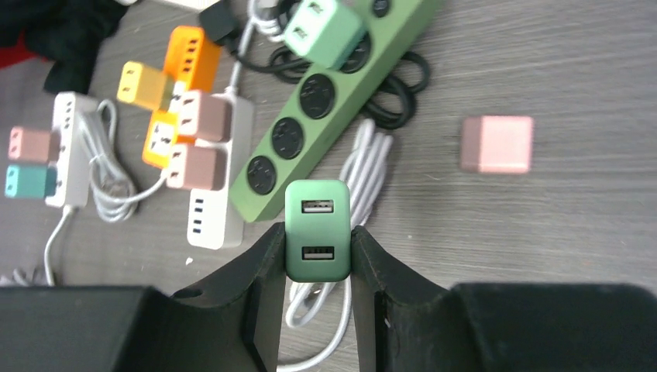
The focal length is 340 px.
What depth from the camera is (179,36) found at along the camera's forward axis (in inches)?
14.53

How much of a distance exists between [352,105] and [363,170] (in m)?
0.054

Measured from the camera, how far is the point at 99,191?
1.286 feet

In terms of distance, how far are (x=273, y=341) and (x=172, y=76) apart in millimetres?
361

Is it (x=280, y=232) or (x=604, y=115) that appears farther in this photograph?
(x=604, y=115)

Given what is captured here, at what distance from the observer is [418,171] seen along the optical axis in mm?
283

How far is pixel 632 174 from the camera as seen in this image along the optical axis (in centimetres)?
22.3

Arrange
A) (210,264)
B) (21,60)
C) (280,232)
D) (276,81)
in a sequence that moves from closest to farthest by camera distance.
(280,232), (276,81), (210,264), (21,60)

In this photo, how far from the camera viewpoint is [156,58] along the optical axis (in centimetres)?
42.9

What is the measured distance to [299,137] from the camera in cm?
28.0

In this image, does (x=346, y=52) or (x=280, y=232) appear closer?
(x=280, y=232)

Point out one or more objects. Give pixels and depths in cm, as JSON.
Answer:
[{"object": "pink cube", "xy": [497, 144], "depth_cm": 23.4}, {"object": "green power strip", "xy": [325, 101], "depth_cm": 26.4}, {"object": "dark green two-port USB plug", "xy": [317, 230], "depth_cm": 12.7}, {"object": "light green plug", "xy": [323, 31], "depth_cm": 21.3}]

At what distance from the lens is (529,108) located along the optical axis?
0.821 ft

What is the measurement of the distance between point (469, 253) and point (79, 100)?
521 millimetres

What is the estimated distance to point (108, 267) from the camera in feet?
1.493

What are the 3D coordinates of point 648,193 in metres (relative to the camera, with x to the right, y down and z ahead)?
(0.214, 0.002, 0.219)

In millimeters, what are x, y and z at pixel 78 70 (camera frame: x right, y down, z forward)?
(-348, -169, 469)

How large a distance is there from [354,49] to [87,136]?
1.291ft
